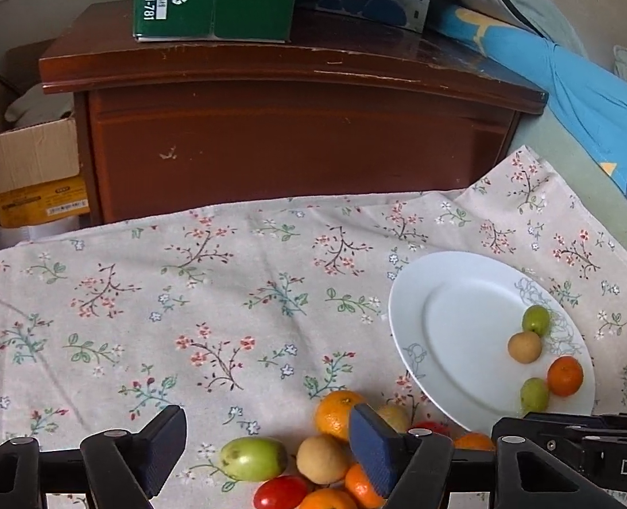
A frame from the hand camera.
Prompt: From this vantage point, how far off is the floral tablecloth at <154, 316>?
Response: Roughly 29.9 centimetres

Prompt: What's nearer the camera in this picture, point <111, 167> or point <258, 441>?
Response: Point <258, 441>

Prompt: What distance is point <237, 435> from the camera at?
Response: Roughly 24.2 centimetres

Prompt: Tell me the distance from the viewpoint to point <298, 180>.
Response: Roughly 41.1 centimetres

